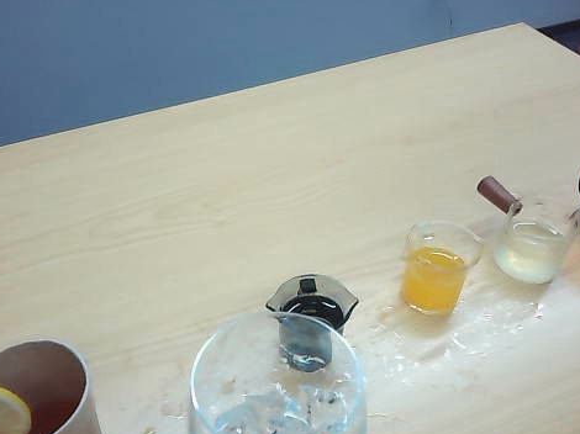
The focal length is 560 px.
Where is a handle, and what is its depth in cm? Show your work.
Position in the image: (491, 189)
Edges: (481, 180), (510, 206)
Span in the image = sqrt((510 - 481)**2 + (206 - 180)**2) = 39 px
Physical span ~ 3.9 cm
Depth = focal length * physical span / span in the image = 560 * 3.9 / 39 = 56.0 cm
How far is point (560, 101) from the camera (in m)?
0.72
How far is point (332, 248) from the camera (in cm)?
54.2
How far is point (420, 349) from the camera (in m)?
0.46
